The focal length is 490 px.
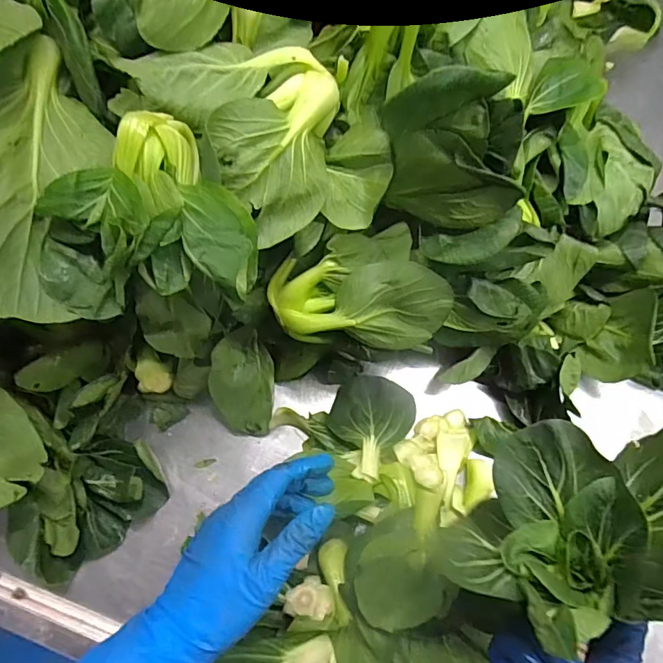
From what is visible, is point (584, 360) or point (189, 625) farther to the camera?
point (584, 360)

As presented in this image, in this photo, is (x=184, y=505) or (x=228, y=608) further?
(x=184, y=505)

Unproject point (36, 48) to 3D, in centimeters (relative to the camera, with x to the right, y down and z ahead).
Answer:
(-19.4, -18.6, 32.0)

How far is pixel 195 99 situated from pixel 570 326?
14.79 inches

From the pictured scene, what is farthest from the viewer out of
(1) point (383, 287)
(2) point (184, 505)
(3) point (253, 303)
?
(2) point (184, 505)

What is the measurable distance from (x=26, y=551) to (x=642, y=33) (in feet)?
2.761

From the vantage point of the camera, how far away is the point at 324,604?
38.3 centimetres

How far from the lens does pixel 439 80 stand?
0.904ft

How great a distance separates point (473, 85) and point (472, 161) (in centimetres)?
5.1

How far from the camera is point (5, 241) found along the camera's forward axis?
0.290m

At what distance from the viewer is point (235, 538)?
0.290 m

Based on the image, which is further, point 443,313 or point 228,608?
point 443,313

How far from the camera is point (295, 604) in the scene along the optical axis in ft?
1.267

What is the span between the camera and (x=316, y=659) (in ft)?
1.260

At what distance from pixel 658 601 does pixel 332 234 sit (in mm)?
289

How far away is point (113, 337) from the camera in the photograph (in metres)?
0.408

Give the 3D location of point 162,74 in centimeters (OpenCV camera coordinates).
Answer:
(-10.7, -16.3, 30.9)

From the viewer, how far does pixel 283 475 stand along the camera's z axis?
0.323m

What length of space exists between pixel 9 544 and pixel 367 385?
33.0cm

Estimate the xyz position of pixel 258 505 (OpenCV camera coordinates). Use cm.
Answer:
(-4.5, 10.9, 30.3)

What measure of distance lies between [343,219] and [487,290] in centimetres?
12.4

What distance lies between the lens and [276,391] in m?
0.478

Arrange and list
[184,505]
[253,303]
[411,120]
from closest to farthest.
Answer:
[411,120]
[253,303]
[184,505]
